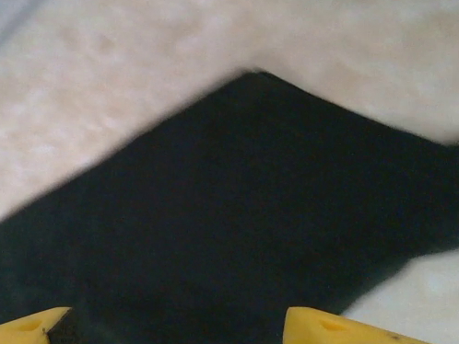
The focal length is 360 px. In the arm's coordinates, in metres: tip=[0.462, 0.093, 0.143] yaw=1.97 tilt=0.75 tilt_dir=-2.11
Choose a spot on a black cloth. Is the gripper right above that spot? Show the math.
Black cloth: at (267, 200)
Spot straight below the gripper: (290, 275)
Gap right in the picture: about -0.012 m
Gap up in the picture: about 0.043 m
Picture right, in the arm's axes = (cos(yaw), sin(yaw)) = (cos(1.97), sin(1.97)) = (-0.389, 0.921)
Picture up, in the arm's axes = (-sin(yaw), cos(yaw)) = (-0.921, -0.389)
Move = gap right * picture right + gap up * picture up = -0.012 * (-0.389, 0.921) + 0.043 * (-0.921, -0.389) = (-0.035, -0.028) m
New position = tip + move = (0.462, 0.093) + (-0.035, -0.028) = (0.427, 0.065) m
Length of the move = sqrt((-0.035)^2 + (-0.028)^2) = 0.045 m
Lined up (within 0.02 m)? 0.045 >= 0.02, so no
